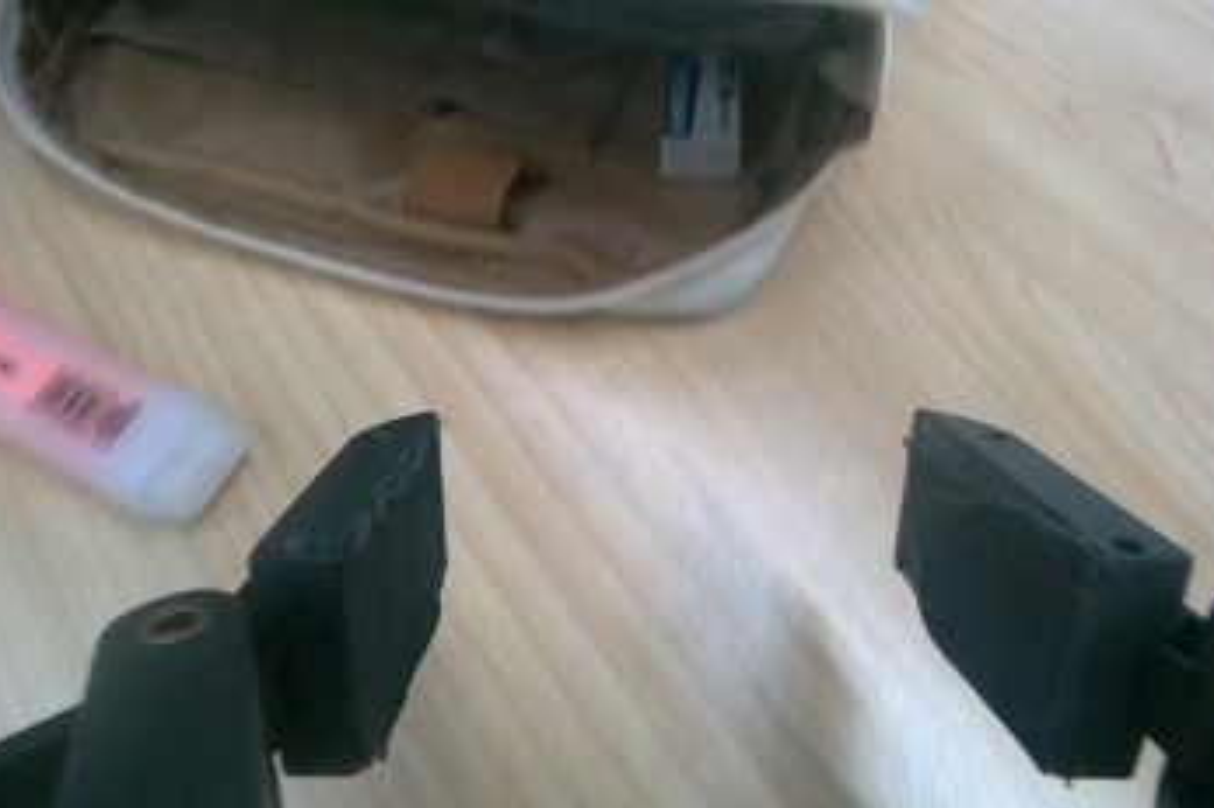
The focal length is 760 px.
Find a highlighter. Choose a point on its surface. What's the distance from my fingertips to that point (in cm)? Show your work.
Where the fingertips would meet: pixel (667, 463), depth: about 11.2 cm
Highlighter: pixel (131, 435), depth: about 14.6 cm
Forward = object depth - fingertip depth = 14.6 - 11.2 = 3.4 cm
Right of the fingertips: about -10.1 cm
Down from the fingertips: about -0.3 cm
Straight-line distance = sqrt(forward^2 + right^2 + down^2) = sqrt(3.4^2 + (-10.1)^2 + (-0.3)^2) = 10.7 cm
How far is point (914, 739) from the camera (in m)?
0.127
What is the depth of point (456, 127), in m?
0.183
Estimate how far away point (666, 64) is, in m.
0.187
